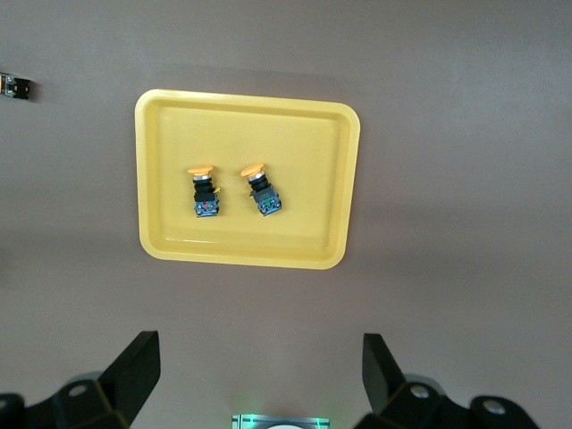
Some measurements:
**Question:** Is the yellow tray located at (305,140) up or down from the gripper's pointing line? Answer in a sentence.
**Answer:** In the gripper's own frame, pointing straight at the yellow tray located at (305,140) requires the gripper to move up.

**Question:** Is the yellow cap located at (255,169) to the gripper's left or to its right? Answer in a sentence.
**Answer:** Measured against the claw, the yellow cap located at (255,169) lies left.

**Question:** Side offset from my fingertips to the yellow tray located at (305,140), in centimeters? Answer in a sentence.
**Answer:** The lateral offset of the yellow tray located at (305,140) from the gripper fingertips is 4 centimeters to the right.

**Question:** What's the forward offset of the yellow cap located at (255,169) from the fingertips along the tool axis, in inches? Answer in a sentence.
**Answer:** Counting only the direction the gripper points, the yellow cap located at (255,169) is ahead of the jaw tips by 15 inches.

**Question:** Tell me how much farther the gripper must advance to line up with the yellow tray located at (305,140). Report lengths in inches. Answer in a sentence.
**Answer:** For the fingertips to be even with the yellow tray located at (305,140), the arm must advance 16 inches.

